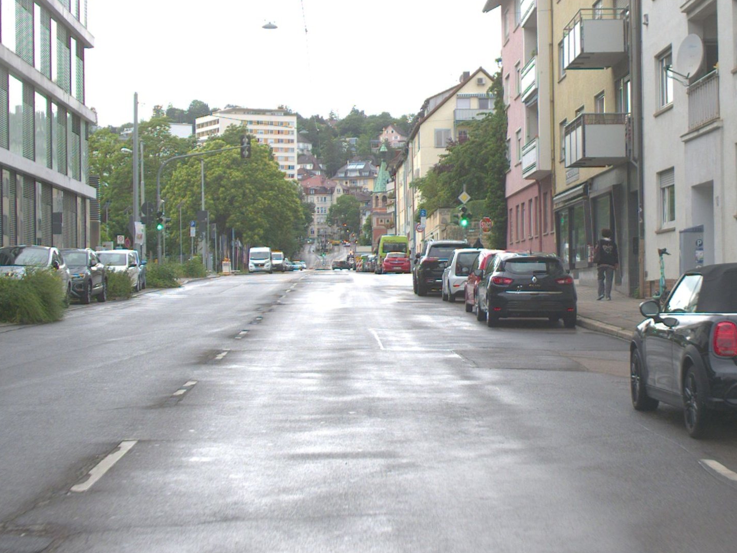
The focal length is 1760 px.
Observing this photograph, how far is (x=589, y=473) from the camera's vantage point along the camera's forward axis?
11860mm

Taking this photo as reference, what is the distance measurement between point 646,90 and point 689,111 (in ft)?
16.7

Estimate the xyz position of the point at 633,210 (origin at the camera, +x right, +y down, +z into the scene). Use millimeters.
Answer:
(7111, -1757, 47180)

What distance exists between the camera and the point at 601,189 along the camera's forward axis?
53.5 meters

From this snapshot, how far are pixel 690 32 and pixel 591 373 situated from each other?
19828 millimetres

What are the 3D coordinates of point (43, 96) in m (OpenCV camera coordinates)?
(-12.50, -6.88, 67.50)

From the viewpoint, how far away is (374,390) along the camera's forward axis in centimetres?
1798

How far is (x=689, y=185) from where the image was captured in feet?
129

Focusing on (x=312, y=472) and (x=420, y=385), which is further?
(x=420, y=385)

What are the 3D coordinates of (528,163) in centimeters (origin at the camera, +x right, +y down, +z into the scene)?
(680, -477, 7494)

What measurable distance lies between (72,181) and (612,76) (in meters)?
29.1

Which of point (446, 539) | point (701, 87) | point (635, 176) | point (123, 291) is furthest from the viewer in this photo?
point (123, 291)

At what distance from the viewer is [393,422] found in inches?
588

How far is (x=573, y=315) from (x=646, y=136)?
1178 cm

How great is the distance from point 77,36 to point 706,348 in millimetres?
64555

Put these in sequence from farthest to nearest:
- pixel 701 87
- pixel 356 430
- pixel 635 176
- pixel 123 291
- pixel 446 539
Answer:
pixel 123 291 > pixel 635 176 > pixel 701 87 > pixel 356 430 > pixel 446 539

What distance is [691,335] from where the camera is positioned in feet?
48.6

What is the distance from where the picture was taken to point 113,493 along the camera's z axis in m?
10.5

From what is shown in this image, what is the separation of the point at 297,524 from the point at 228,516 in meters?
0.46

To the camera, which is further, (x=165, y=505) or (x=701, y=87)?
(x=701, y=87)

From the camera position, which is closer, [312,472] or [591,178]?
[312,472]

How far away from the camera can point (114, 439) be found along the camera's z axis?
13.7 meters

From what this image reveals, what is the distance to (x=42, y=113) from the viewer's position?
2653 inches
